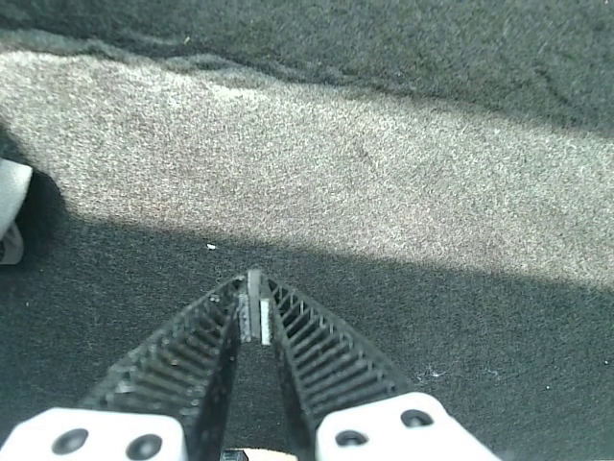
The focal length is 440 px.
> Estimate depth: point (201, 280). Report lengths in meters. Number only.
0.205
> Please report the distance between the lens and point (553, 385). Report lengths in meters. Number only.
0.227
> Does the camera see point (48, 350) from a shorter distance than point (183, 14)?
No
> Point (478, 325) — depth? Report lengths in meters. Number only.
0.216
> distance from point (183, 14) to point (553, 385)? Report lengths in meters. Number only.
0.248
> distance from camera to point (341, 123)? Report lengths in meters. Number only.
0.182
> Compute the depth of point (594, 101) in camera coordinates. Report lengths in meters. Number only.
0.181
